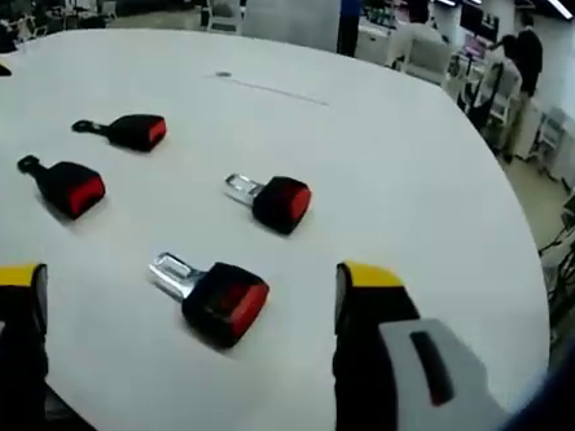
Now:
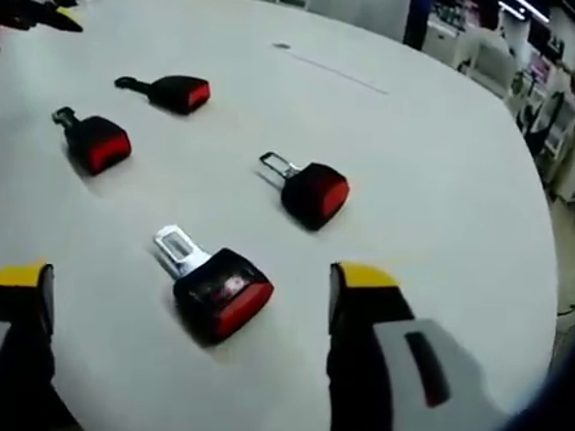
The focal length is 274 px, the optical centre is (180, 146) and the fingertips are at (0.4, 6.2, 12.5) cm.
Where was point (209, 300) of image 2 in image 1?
[220, 308]
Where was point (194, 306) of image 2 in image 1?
[205, 317]
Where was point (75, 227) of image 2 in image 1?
[68, 269]
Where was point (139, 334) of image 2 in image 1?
[159, 355]
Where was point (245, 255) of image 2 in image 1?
[238, 265]
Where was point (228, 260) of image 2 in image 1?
[226, 271]
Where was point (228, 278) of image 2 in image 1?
[232, 286]
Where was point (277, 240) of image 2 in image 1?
[257, 248]
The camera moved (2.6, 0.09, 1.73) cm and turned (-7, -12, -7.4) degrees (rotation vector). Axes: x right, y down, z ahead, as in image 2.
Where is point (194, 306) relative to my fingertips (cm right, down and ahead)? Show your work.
In image 1: (205, 317)
Lens distortion: noticeable, but triangulation still works here
Corrected for the turn = (205, 317) rotated by (7, 12, 7.4) degrees = (241, 283)
Shift in x = 241 − 194 = 47 px
Pixels from centre = 241 − 180 = 61 px
Depth = (focal length × move right − pixels from centre × move ahead) ÷ shift = (274 × 2.6 − 61 × 1.73) ÷ 47 = (712.4 − 105.53) ÷ 47 = 606.87 ÷ 47 = 12.9 cm
Right of the camera ≈ 0.8 cm
Down from the camera ≈ 8.5 cm
Offset = (right, down, depth) − fingertips = (0.8, 8.5, 12.9) − (0.4, 6.2, 12.5) = (0.4, 2.3, 0.4) cm
Between the fingers? no
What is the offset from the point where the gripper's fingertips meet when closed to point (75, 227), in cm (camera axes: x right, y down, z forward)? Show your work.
In image 1: (68, 269)
Lens distortion: too large to triangulate
Depth by eye ≈ 20.6 cm
Right of the camera ≈ -8.5 cm
Down from the camera ≈ 6.6 cm
Offset = (right, down, depth) − fingertips = (-8.5, 6.6, 20.6) − (0.4, 6.2, 12.5) = (-8.9, 0.4, 8.1) cm
Between the fingers? no
